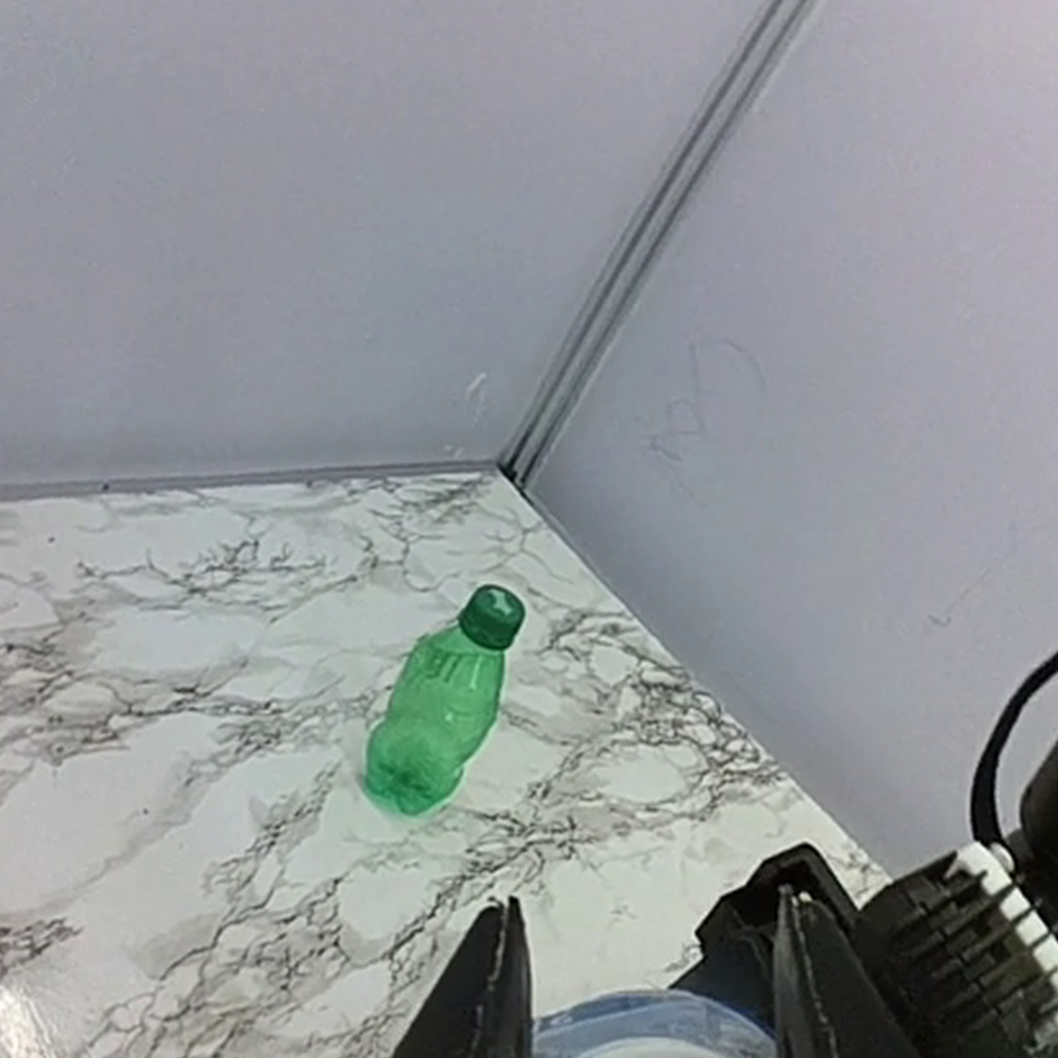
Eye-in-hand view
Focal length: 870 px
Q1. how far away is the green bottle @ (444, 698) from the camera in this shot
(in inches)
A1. 17.5 in.

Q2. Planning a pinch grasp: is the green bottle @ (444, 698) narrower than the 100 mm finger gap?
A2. Yep.

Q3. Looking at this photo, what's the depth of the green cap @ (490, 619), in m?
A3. 0.438 m.

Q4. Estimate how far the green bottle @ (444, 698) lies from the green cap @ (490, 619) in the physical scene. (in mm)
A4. 53 mm.

